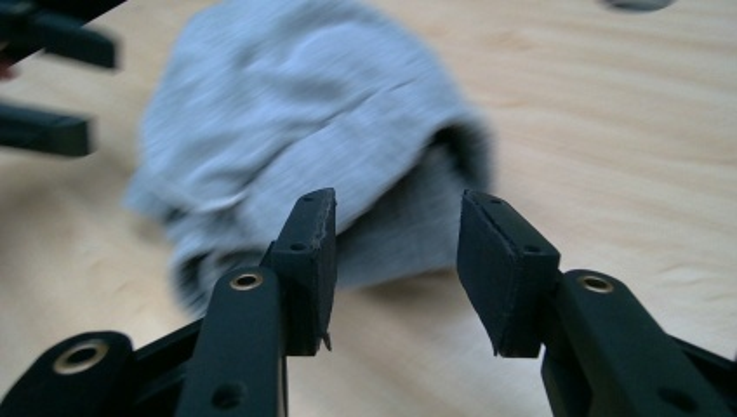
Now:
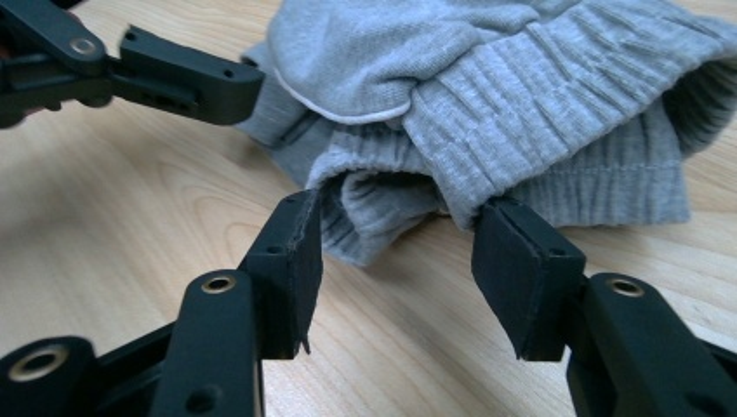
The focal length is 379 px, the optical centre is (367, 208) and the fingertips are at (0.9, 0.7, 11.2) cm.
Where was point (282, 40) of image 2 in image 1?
[147, 137]
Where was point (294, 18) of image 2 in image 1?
[155, 119]
